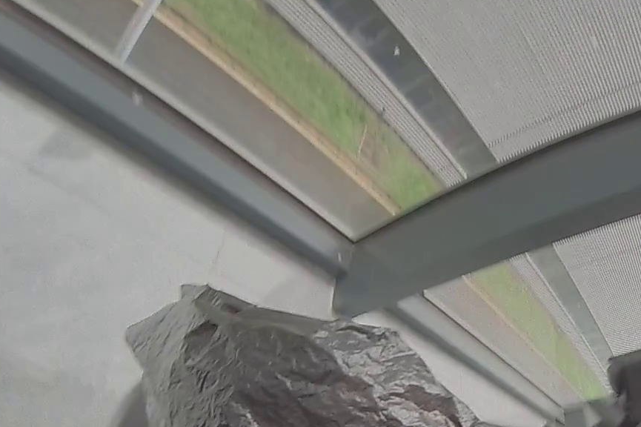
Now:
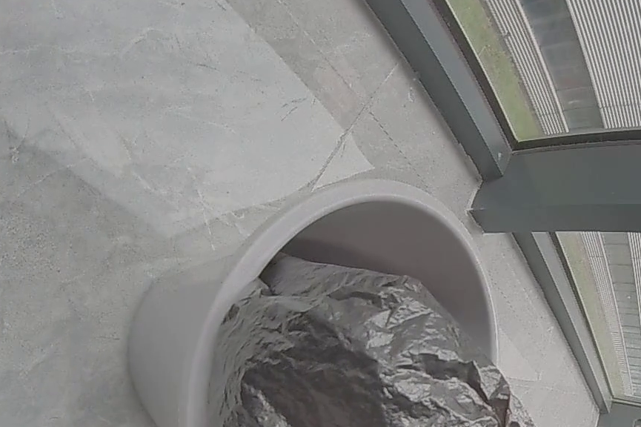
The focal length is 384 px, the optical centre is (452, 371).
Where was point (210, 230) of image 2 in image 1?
[124, 398]
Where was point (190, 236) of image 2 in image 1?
[112, 406]
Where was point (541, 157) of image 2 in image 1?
[361, 250]
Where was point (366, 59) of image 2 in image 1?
[203, 229]
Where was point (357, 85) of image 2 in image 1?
[201, 253]
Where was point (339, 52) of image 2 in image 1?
[179, 234]
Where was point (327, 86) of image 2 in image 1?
[177, 264]
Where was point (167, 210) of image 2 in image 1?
[91, 394]
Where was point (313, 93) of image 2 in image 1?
[169, 274]
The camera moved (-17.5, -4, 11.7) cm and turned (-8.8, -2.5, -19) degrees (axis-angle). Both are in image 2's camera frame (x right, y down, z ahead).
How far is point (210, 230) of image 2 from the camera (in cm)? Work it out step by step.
Match in image 1: (124, 398)
Lens distortion: too large to triangulate
Depth by eye ≈ 31.3 cm
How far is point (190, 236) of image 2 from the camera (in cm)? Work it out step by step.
Match in image 1: (112, 406)
Lens distortion: too large to triangulate
Depth by eye ≈ 29.8 cm
